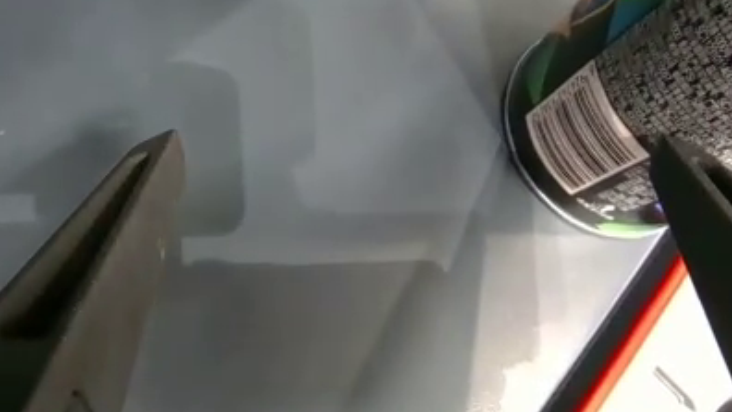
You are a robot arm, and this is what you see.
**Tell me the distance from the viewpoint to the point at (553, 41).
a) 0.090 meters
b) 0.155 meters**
b)

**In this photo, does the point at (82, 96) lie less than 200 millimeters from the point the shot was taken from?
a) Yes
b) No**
a)

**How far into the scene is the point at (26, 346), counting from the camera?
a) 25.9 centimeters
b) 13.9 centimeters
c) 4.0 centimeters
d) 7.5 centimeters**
d)

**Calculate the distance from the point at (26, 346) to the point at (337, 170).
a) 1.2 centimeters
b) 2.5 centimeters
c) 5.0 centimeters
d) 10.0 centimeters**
d)

